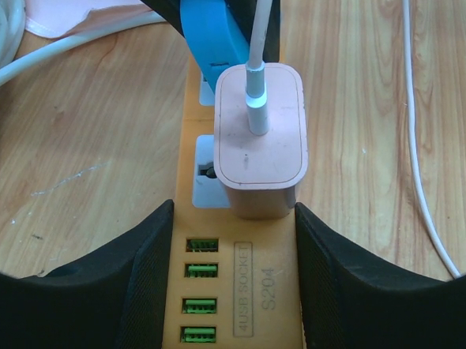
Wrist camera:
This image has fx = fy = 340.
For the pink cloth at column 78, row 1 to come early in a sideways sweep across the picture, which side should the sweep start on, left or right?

Left.

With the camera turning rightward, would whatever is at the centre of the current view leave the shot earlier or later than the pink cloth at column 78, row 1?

Later.

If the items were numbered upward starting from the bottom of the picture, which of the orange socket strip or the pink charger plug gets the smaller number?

The orange socket strip.

